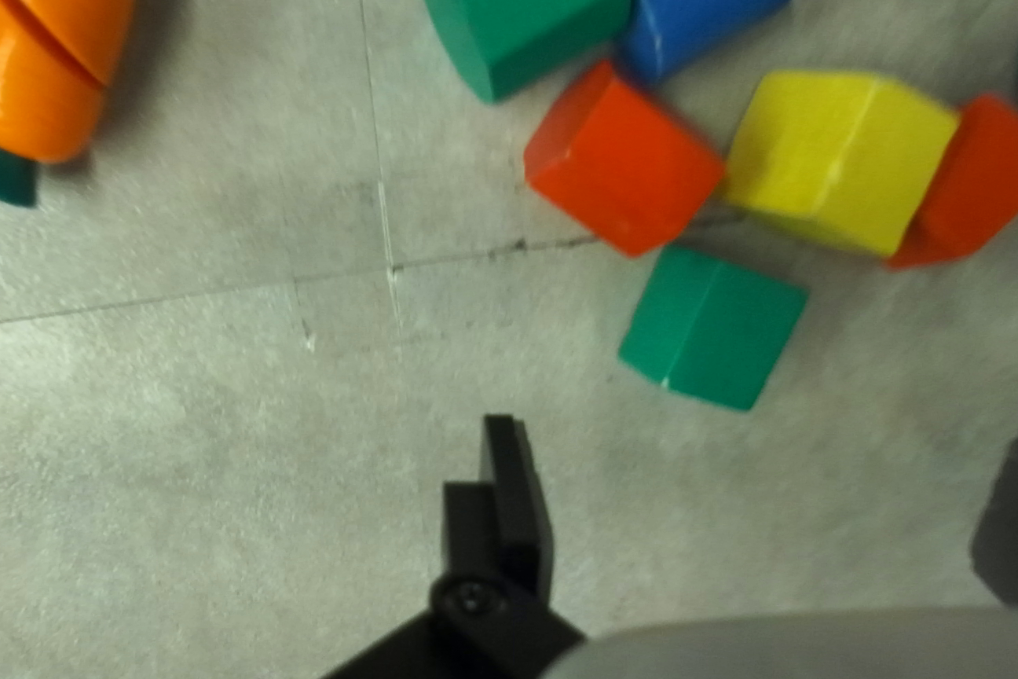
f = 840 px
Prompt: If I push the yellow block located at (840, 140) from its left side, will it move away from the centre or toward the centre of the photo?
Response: away from the centre

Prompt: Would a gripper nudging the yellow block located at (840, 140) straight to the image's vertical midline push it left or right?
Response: left

